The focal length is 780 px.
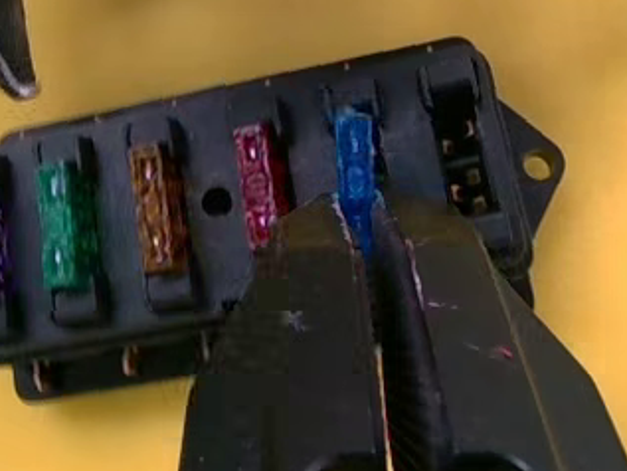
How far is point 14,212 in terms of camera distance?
12.7 centimetres

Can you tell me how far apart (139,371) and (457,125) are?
0.069m

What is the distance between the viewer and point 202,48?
15.4cm

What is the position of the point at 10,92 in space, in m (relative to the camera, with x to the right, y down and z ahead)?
(-0.052, -0.024, 0.128)

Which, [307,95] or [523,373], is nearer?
[523,373]

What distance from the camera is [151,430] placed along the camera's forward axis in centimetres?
14.7

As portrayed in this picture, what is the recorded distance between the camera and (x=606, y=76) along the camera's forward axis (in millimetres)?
142

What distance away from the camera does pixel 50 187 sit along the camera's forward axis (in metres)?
0.122

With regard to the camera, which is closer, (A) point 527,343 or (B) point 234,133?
(A) point 527,343

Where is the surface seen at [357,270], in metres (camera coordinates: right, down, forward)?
(0.004, 0.003, 0.077)

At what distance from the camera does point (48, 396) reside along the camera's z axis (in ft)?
0.458

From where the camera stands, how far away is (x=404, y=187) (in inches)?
4.77

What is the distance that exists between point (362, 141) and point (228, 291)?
0.033m

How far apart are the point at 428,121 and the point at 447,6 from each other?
39mm

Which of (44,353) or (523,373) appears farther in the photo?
(44,353)

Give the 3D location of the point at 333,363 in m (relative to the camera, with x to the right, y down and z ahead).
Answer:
(0.002, 0.010, 0.066)

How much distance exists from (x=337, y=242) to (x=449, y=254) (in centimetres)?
1.2

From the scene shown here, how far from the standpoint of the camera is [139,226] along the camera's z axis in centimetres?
12.2

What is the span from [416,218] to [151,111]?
55 millimetres

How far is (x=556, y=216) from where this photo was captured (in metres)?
0.141
